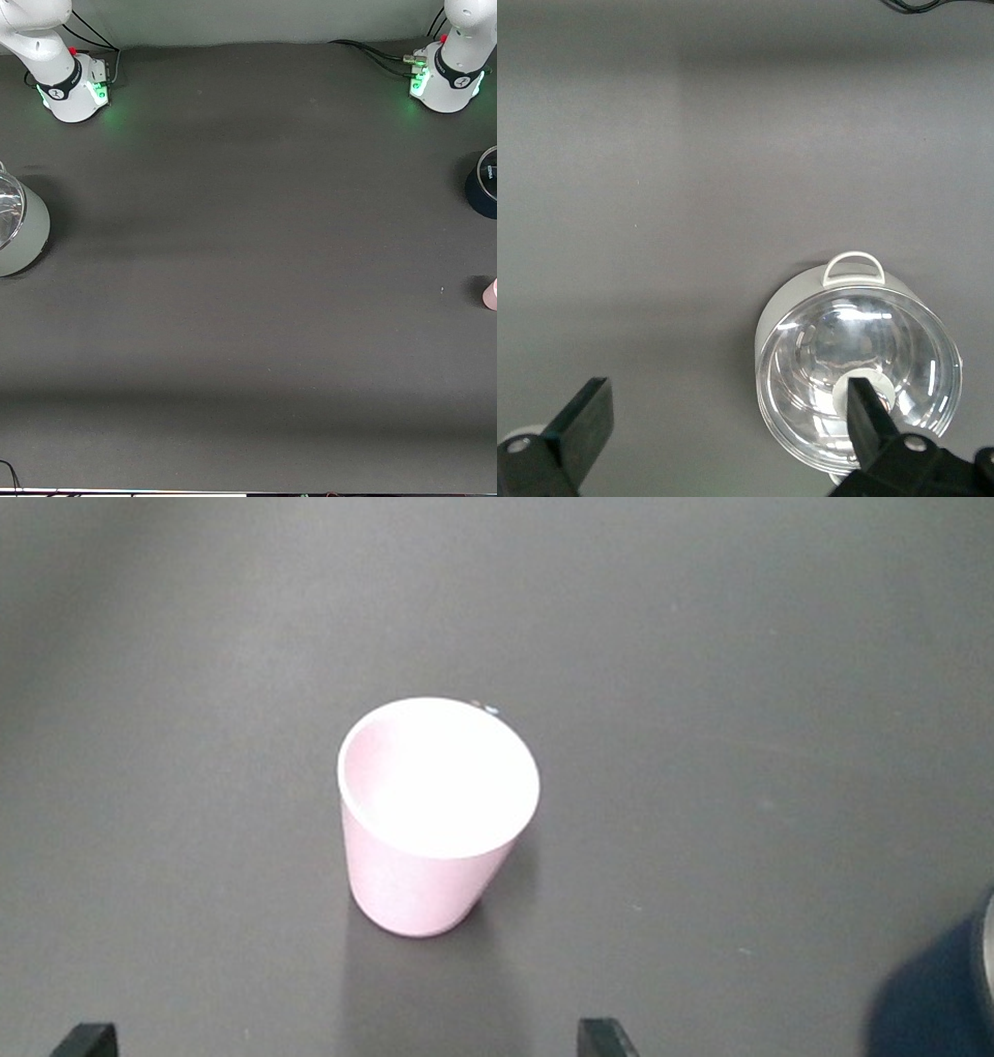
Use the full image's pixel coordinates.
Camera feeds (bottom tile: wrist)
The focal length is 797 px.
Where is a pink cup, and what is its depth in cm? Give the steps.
Position in the image: (440, 815)
Edges: (357, 903), (483, 710)
Apparent span = √((483 − 357)² + (903 − 710)²) = 230 px
Real span ≈ 9.4 cm
Depth = focal length × real span ÷ apparent span = 797 × 9.4 ÷ 230 = 32.6 cm
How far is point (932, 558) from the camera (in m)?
0.578
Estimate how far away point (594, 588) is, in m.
0.509
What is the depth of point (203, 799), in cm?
37.2
